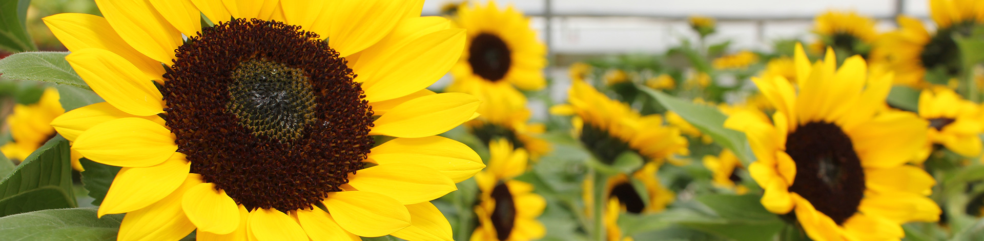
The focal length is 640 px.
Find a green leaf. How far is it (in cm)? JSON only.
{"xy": [706, 123], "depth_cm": 40.2}
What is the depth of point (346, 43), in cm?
25.2
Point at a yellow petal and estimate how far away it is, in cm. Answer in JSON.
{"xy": [98, 38], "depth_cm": 21.0}
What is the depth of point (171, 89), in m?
0.220
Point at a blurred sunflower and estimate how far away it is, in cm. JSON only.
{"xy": [618, 127], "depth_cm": 62.5}
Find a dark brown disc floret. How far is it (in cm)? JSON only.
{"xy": [268, 112], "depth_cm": 23.6}
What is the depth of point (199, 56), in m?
0.225
